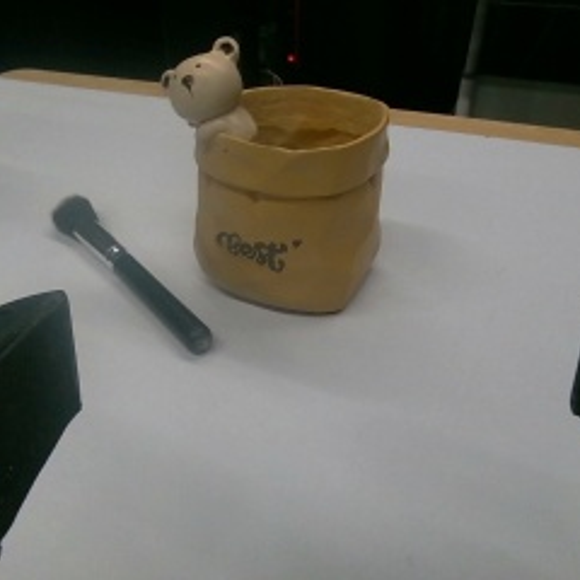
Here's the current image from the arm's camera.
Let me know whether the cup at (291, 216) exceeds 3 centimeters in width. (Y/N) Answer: Y
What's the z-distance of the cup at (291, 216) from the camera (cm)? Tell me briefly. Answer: The cup at (291, 216) appears at a camera distance of 20 centimeters.
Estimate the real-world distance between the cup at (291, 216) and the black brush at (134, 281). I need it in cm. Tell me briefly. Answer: Going straight from the cup at (291, 216) to the black brush at (134, 281) covers 9 centimeters.
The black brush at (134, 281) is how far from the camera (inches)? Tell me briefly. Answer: The range from the camera to the black brush at (134, 281) is 9 inches.
